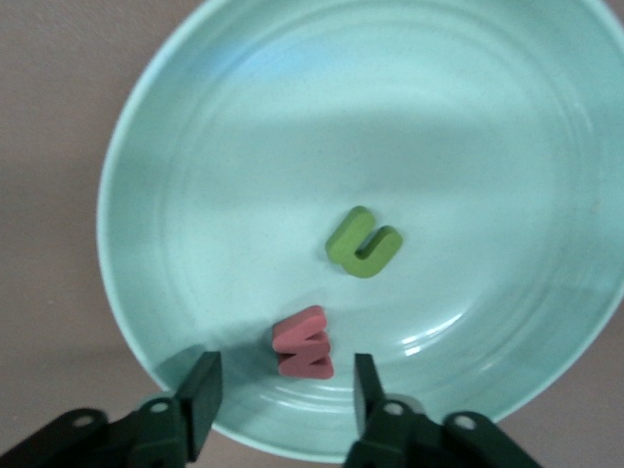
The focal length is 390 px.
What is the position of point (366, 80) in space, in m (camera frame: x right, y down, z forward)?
(0.018, -0.052, 0.132)

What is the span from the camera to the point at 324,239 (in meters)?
0.154

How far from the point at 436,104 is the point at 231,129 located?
7.3 centimetres

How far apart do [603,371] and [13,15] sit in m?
0.298

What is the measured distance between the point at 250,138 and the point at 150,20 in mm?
48

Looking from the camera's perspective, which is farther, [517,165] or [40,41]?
[517,165]

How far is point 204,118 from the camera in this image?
127 millimetres

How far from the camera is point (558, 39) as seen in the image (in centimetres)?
12.4

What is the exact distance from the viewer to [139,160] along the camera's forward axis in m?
0.121

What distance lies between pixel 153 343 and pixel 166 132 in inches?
3.02

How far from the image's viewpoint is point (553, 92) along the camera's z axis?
5.36 inches

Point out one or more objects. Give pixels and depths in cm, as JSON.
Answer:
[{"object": "green plate", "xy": [192, 161], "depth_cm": 13.2}]

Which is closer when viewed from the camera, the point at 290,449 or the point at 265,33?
the point at 265,33

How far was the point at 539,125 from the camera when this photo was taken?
14.3 centimetres

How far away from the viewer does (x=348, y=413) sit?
18.1 centimetres

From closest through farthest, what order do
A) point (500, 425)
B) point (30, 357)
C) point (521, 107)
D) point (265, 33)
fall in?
point (265, 33) → point (521, 107) → point (30, 357) → point (500, 425)

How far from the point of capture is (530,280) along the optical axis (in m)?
0.168

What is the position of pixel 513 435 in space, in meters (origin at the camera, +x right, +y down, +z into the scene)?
(0.114, 0.114, 0.216)
